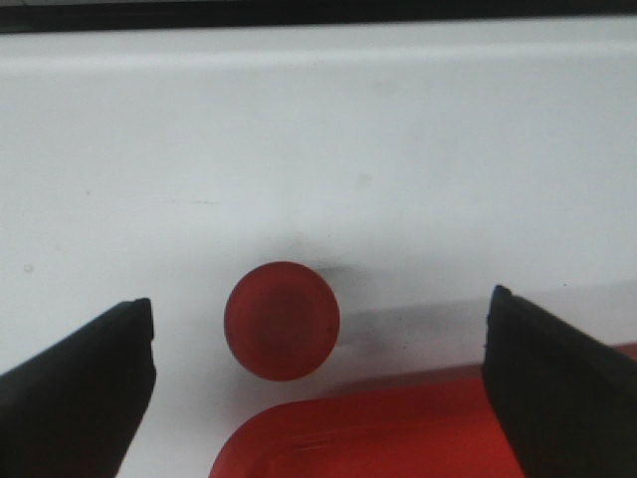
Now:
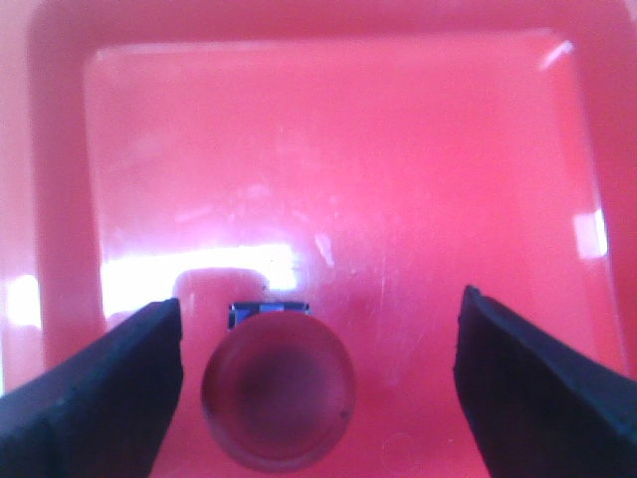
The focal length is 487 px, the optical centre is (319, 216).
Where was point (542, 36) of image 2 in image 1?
out of view
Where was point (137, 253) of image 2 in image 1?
out of view
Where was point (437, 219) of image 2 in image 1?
out of view
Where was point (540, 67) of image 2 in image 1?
out of view
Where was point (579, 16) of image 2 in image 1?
out of view
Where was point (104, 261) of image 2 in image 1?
out of view
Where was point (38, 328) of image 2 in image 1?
out of view
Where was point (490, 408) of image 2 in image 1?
on the gripper
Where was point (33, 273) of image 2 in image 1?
out of view
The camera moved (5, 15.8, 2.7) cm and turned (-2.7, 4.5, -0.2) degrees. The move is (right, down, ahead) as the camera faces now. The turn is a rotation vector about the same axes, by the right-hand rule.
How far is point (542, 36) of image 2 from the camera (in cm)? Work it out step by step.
Match in image 1: out of view, so can't triangulate
Depth by eye ~ 23.0 cm
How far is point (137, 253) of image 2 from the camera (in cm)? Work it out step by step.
Match in image 1: out of view, so can't triangulate
Depth by eye ~ 18.8 cm
